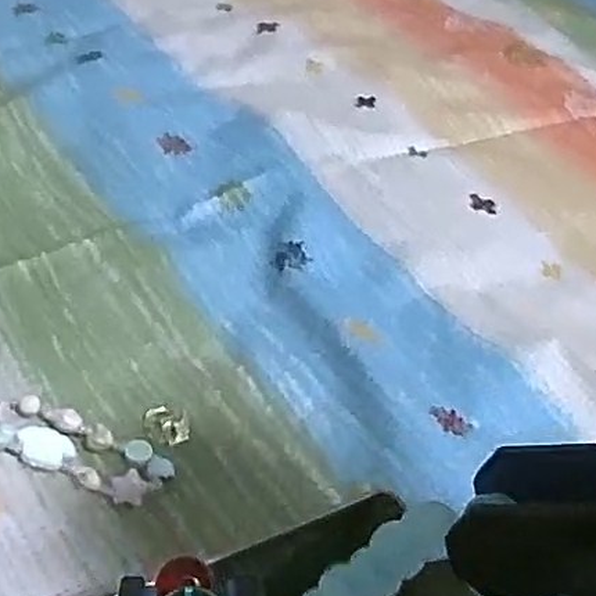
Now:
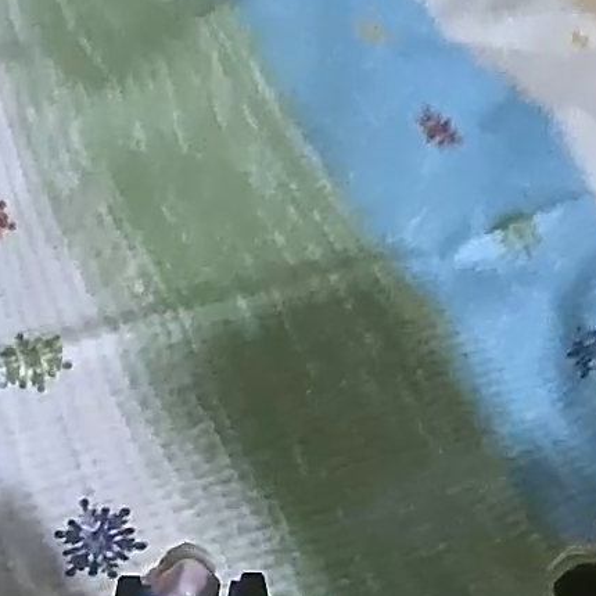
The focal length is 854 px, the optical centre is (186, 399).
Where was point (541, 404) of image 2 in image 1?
[249, 296]
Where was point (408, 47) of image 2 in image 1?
[160, 99]
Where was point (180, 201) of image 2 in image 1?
out of view
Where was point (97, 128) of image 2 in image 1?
out of view
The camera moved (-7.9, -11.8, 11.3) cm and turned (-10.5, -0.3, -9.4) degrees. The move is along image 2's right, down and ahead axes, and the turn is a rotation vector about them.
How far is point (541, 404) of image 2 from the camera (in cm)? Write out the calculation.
In image 1: (249, 296)
Lens distortion: too large to triangulate
Depth by eye: about 27.7 cm
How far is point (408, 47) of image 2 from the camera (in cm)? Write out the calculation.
In image 1: (160, 99)
Lens distortion: too large to triangulate
Depth by eye: about 36.4 cm
